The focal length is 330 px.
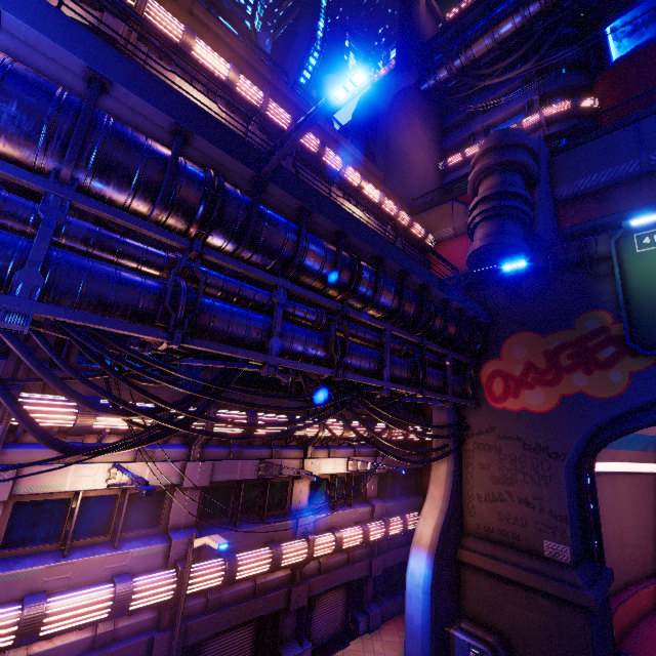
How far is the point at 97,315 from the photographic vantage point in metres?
6.48

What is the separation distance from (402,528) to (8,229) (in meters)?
19.4

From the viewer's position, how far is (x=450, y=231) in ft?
76.5

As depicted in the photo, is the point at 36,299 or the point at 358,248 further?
the point at 358,248

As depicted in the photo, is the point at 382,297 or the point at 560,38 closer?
the point at 382,297

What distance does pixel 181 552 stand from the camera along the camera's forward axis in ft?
33.4

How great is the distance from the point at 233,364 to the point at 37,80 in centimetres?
645

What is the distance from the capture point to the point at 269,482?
42.4ft

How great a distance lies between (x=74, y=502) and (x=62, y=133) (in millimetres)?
9141

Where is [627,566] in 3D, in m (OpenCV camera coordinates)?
(18.70, 14.86, 20.45)

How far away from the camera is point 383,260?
11.9 m

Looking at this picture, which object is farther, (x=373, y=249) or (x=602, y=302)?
(x=602, y=302)

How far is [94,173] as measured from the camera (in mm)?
6184

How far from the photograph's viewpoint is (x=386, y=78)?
95.3 feet

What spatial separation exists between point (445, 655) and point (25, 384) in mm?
18804

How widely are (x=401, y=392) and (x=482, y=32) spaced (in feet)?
115

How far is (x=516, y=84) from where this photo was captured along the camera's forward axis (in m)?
31.7

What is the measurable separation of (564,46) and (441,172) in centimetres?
1430

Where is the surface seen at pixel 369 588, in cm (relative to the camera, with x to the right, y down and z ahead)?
(207, 1300, 1634)

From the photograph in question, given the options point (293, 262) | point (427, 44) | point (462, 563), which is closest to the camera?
point (293, 262)

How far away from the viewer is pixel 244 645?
1186 centimetres

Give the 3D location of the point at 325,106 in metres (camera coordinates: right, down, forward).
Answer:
(-0.05, -4.56, 6.74)

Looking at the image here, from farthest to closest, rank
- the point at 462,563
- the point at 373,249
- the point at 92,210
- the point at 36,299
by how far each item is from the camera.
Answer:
the point at 462,563 → the point at 373,249 → the point at 92,210 → the point at 36,299
